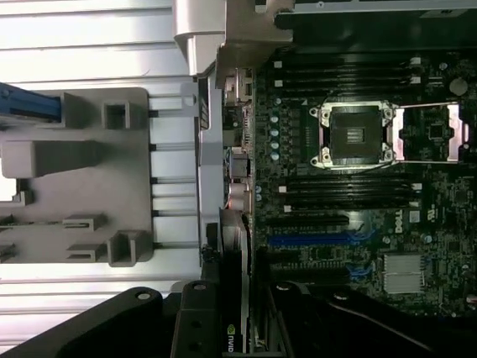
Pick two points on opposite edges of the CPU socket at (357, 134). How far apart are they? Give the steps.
True size ≈ 8.1 cm
Edges: (319, 134), (392, 134)
Size in the image = 392 − 319 = 73 px
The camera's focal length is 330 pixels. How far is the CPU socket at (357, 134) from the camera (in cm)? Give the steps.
Distance from the camera = focal length × true size / size in the image = 330 × 8.1 / 73 = 36.6 cm
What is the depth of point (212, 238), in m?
0.229
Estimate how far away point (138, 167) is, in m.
0.392
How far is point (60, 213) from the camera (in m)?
0.397
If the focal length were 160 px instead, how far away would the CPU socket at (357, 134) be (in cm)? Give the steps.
Distance from the camera = focal length × true size / size in the image = 160 × 8.1 / 73 = 17.8 cm
